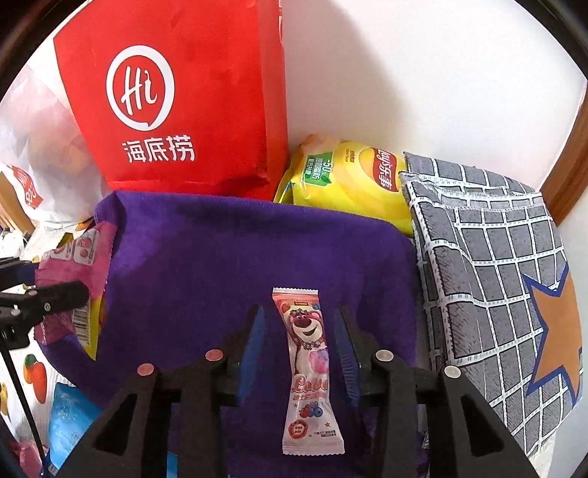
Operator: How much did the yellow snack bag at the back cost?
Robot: I can't tell what the yellow snack bag cost from this photo.
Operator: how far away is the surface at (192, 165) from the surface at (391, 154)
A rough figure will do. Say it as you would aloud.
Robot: eight inches
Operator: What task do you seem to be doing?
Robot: Picking up a wrapped snack
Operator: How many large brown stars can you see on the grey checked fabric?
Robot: There is one brown star on the grey checked fabric.
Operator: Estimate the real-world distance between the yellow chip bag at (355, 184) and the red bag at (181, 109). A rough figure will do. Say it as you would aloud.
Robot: seven inches
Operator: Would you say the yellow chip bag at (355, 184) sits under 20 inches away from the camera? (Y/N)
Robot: Y
